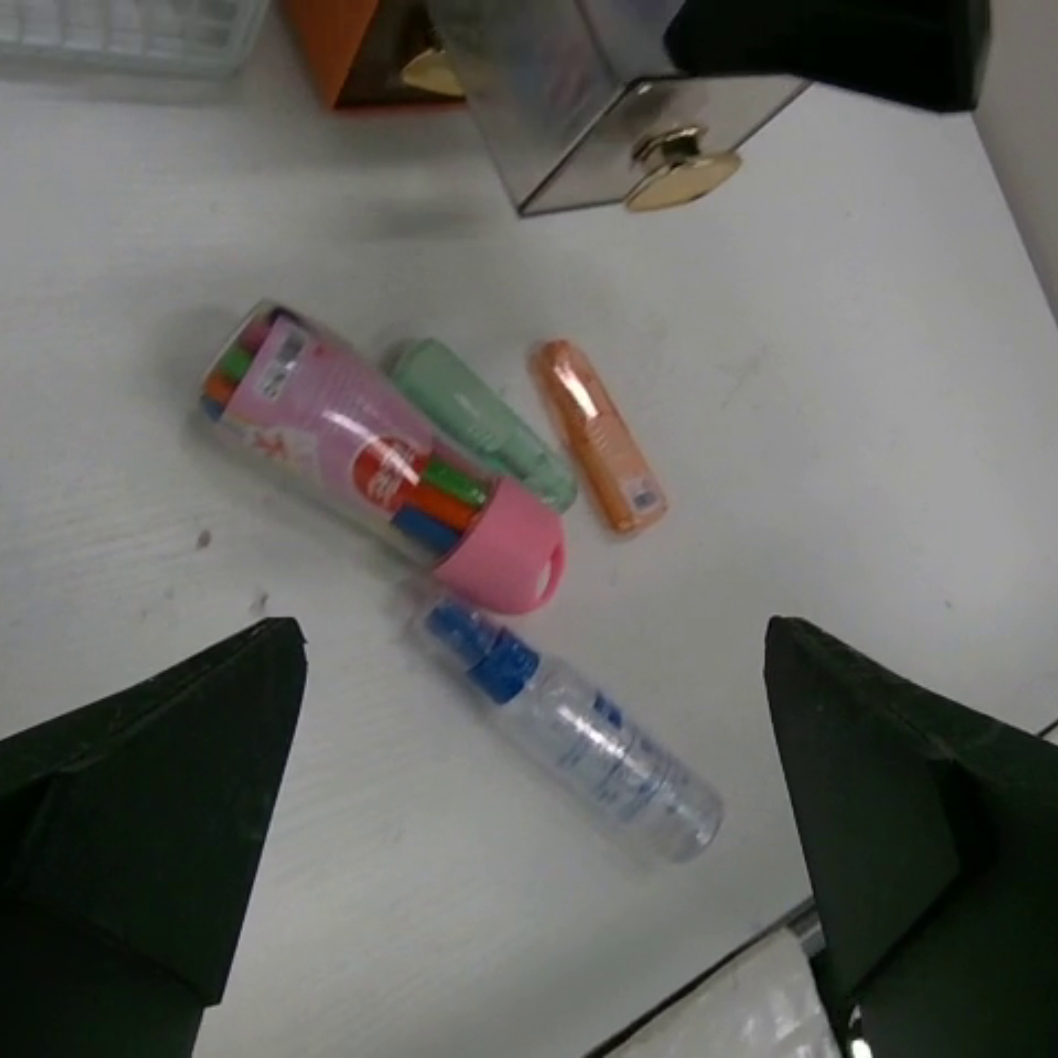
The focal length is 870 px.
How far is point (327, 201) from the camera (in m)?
0.33
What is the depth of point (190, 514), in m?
0.28
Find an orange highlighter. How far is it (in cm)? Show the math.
Pixel: (631, 497)
Endpoints: (547, 342), (646, 527)
Apparent size = √((646 − 547)² + (527 − 342)²) = 210 px
True size ≈ 8.6 cm
Distance from the camera = focal length × true size ÷ apparent size = 870 × 8.6 ÷ 210 = 35.6 cm
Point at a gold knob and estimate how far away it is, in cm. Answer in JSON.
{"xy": [679, 175], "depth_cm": 26.2}
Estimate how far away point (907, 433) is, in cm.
47.0
